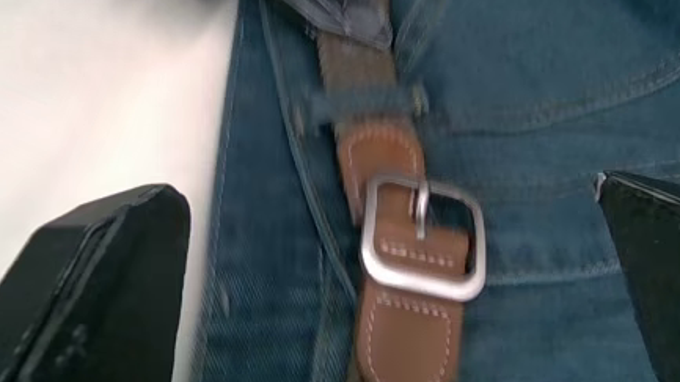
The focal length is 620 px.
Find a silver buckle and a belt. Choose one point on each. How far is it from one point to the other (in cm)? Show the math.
Silver buckle: at (388, 274), depth ~ 18.9 cm
Belt: at (423, 266), depth ~ 19.5 cm
Offset across the image ~ 1.1 cm
Depth offset = 19.5 - 18.9 = 0.6 cm
Straight-line distance = sqrt(offset across the image**2 + depth offset**2) = sqrt(1.1**2 + 0.6**2) = 1.3 cm
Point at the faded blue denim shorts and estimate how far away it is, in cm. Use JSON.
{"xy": [611, 7], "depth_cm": 29.1}
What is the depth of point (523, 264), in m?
0.218
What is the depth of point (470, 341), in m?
0.200
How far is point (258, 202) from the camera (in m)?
0.221
